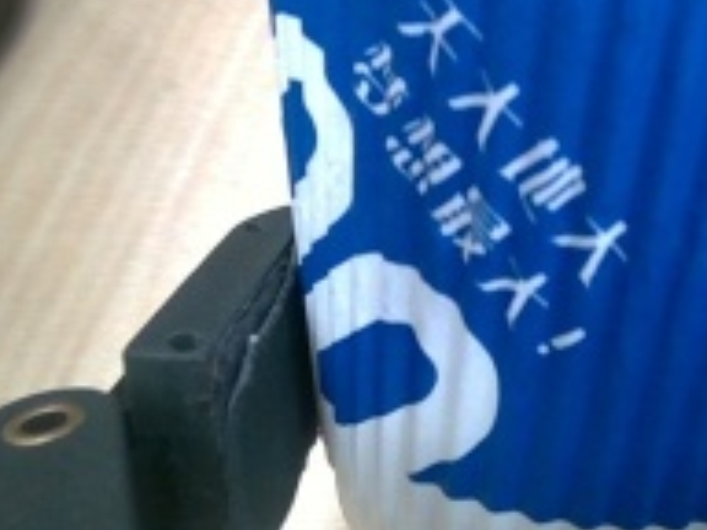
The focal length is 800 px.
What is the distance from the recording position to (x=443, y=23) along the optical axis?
0.05m

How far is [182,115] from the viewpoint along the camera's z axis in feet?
0.57

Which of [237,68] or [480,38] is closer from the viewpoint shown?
[480,38]

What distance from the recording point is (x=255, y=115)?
17.4 centimetres

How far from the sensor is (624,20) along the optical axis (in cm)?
4.6

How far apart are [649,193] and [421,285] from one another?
1.9 cm

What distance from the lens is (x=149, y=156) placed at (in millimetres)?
172

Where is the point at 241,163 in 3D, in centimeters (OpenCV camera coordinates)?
(-2.2, -2.1, 17.0)

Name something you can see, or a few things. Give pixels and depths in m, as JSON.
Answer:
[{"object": "cup", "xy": [638, 171], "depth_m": 0.051}]

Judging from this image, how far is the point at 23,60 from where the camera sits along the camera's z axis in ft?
0.60

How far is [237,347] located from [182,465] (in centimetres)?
1.0

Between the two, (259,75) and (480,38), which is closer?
(480,38)

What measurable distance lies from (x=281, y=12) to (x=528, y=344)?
0.03 metres

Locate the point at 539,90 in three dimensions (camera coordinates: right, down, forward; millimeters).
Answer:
(12, -11, 50)

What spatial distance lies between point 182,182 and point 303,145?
108mm

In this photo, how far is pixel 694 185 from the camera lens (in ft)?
0.17

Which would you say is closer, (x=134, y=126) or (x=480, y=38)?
(x=480, y=38)

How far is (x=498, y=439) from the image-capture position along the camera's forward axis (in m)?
0.07
